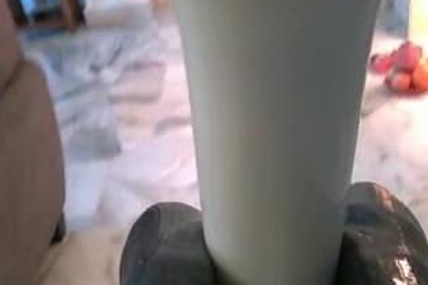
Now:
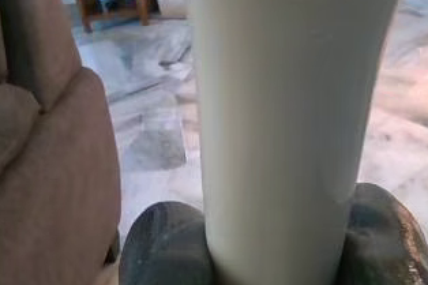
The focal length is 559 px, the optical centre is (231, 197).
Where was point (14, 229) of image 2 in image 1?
out of view
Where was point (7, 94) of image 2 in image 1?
out of view
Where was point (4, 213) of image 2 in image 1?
out of view
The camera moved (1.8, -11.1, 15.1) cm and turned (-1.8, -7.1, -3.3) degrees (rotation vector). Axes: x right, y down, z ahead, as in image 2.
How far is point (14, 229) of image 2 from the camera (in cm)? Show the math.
Same point in image 1: out of view, so can't triangulate
Depth by eye ≈ 81.0 cm
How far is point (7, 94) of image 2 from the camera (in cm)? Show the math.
Same point in image 1: out of view, so can't triangulate
Depth by eye ≈ 87.8 cm
